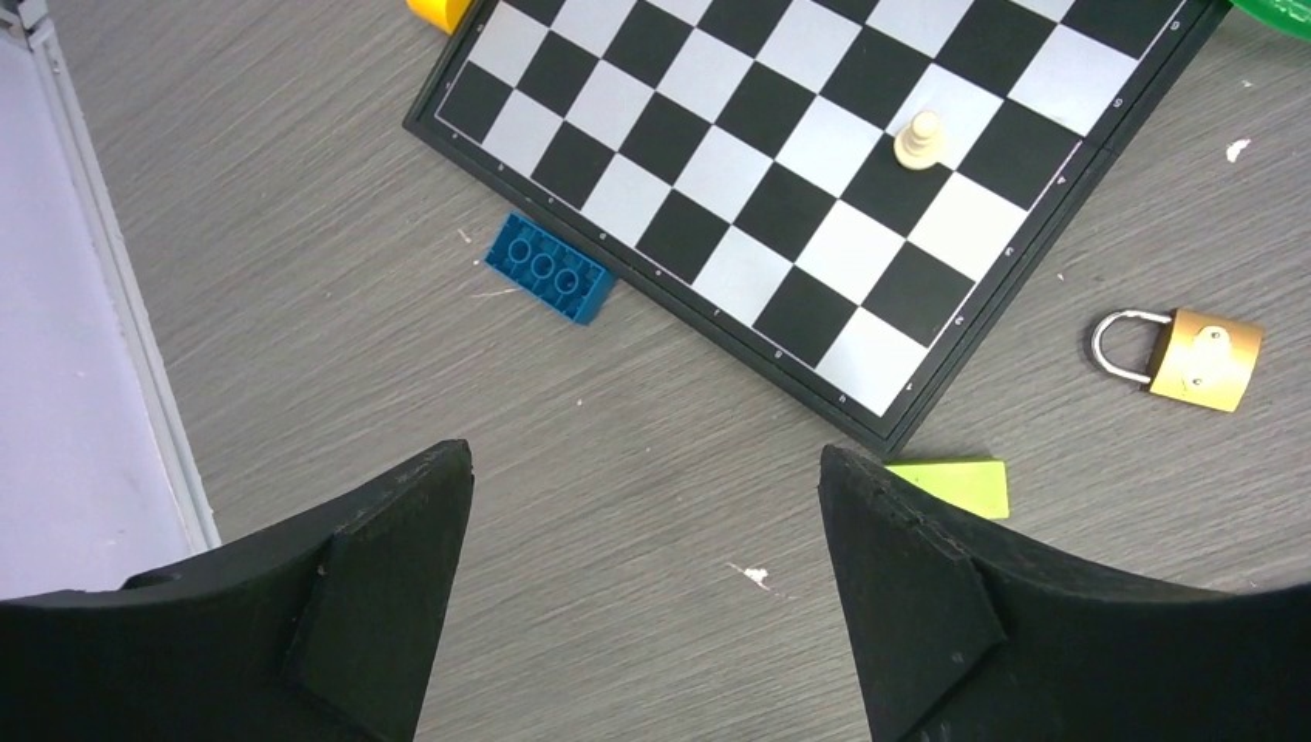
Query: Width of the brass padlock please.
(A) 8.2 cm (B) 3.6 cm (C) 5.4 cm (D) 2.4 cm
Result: B
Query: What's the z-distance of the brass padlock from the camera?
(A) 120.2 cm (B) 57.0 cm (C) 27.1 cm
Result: C
